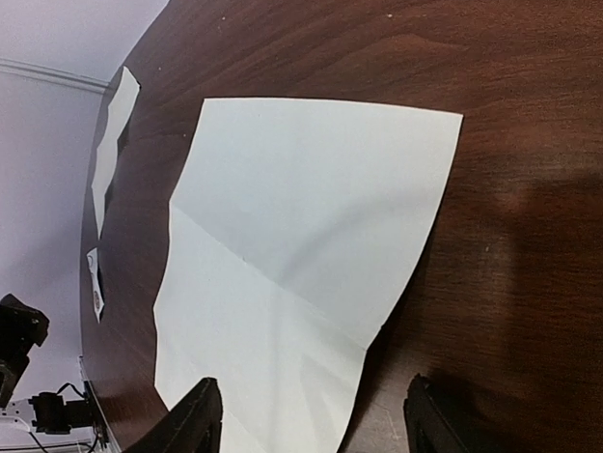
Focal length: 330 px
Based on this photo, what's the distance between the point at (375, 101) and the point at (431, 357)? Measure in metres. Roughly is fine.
0.09
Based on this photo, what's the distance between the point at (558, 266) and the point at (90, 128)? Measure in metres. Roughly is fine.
0.94
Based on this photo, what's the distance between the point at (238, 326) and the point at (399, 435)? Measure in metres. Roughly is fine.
0.10
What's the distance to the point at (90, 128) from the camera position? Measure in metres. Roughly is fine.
0.71
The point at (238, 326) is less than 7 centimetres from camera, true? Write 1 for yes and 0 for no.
0
